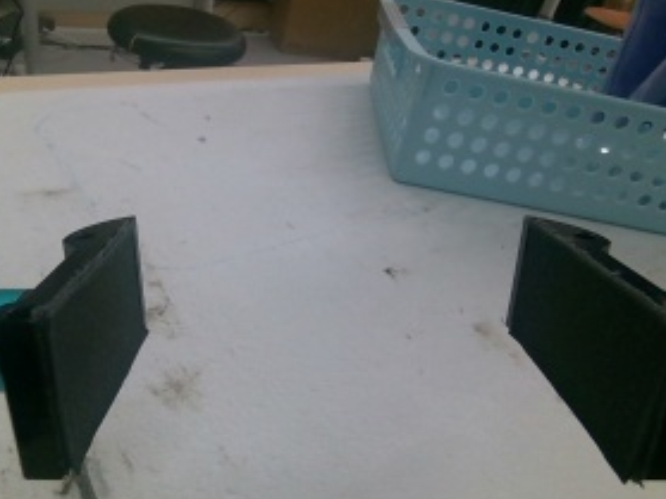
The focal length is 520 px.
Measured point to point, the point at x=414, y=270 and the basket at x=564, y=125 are 13.8 centimetres apart.
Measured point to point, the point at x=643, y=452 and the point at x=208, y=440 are 13.1 centimetres apart.
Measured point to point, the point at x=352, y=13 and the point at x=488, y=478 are 266.4 centimetres apart.
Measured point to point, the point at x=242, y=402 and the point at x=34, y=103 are 25.9 centimetres apart.
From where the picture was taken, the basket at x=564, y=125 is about 32.2 centimetres away.
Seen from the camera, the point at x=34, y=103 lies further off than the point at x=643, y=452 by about 24.5 centimetres.
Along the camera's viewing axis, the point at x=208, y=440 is 16.9 centimetres out.
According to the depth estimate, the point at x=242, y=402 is 18.4 centimetres from the camera.
